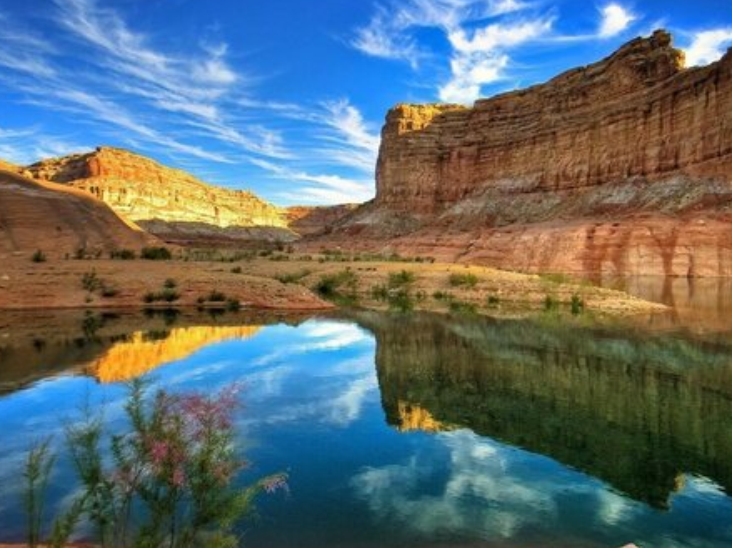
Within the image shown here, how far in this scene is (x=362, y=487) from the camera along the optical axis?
8.33 metres

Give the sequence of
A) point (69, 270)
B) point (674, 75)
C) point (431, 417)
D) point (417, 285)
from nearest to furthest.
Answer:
point (431, 417) → point (69, 270) → point (417, 285) → point (674, 75)

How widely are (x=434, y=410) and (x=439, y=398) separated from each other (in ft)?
3.16

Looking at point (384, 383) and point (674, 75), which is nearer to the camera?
point (384, 383)

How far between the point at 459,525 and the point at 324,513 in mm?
1797

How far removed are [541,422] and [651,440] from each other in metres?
2.17

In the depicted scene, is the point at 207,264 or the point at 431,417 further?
the point at 207,264

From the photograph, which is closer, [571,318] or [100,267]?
[571,318]

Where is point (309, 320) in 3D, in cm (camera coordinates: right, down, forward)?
(-278, 232, 2743)

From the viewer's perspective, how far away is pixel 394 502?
25.5 ft

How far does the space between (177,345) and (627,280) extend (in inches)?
1649

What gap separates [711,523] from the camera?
7.03 meters

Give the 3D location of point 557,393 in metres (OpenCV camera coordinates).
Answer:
(4.76, 2.98, 13.31)

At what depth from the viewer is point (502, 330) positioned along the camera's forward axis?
2309cm

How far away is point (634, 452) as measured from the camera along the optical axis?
9.53 metres

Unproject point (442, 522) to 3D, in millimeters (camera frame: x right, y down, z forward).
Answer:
(1020, 3273, 7214)

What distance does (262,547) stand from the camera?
258 inches

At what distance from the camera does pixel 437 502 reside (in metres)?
7.80

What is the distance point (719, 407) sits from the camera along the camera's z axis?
1177cm

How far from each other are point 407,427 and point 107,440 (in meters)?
5.56

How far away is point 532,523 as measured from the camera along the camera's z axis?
7107mm

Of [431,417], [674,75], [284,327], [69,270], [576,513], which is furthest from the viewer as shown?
[674,75]

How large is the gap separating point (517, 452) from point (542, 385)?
185 inches
